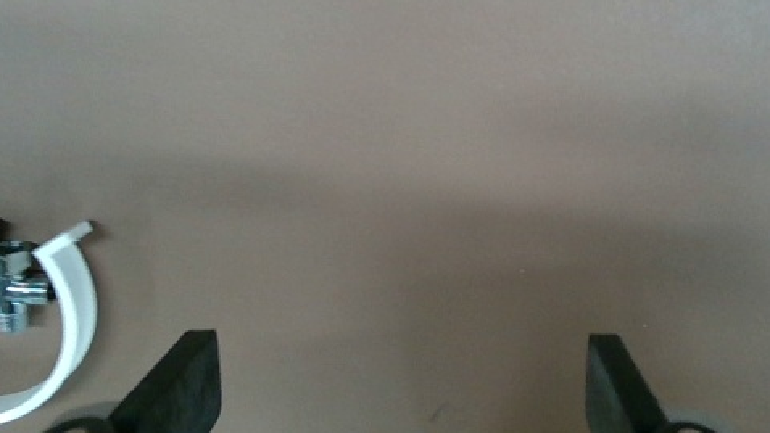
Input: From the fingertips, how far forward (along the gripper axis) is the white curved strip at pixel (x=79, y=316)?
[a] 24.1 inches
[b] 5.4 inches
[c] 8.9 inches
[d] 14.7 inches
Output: [c] 8.9 inches
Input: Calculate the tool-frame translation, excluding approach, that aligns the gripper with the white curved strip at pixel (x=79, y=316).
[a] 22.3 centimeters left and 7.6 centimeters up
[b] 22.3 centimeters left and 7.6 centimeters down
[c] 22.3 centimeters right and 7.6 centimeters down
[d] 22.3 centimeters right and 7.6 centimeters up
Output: [b] 22.3 centimeters left and 7.6 centimeters down
